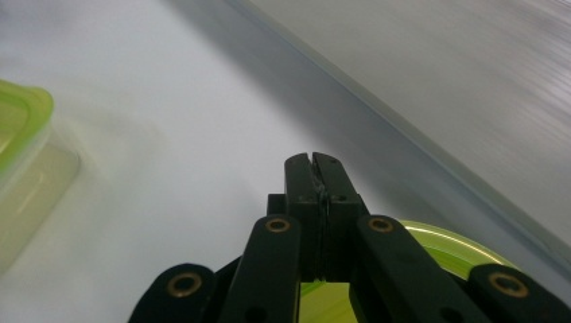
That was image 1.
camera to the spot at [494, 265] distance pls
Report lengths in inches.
2.3
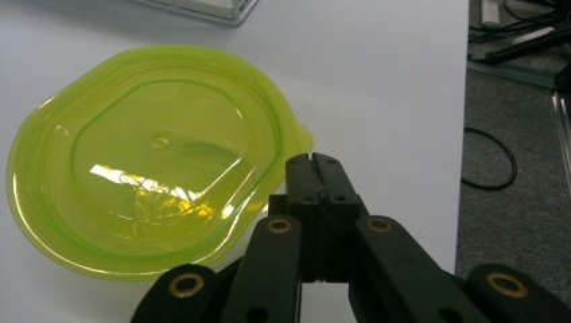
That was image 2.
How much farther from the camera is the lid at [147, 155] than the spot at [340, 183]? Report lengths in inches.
3.3
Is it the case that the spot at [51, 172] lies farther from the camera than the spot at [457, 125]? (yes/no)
no
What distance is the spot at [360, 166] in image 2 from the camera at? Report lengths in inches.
7.4
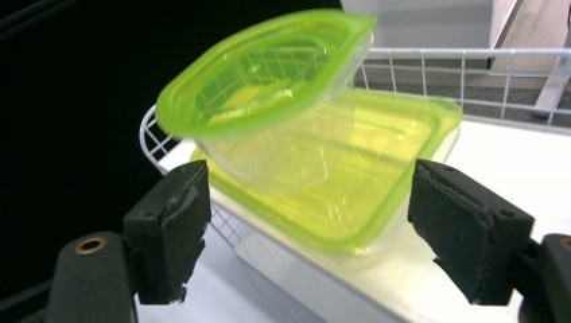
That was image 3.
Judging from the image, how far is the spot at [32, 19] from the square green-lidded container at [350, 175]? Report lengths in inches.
42.3
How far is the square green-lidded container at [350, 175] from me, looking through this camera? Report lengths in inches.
6.4
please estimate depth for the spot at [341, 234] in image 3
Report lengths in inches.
5.1
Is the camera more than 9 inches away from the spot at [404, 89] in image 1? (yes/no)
no
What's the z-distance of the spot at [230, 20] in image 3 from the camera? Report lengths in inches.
48.1
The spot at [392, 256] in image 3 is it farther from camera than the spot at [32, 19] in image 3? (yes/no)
no
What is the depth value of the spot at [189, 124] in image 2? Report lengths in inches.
7.1
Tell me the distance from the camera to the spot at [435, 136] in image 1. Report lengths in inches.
6.3
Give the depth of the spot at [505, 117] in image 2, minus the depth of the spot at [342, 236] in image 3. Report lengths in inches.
43.7
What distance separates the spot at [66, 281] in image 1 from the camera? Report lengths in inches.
6.2
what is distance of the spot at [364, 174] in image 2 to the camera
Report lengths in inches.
7.2
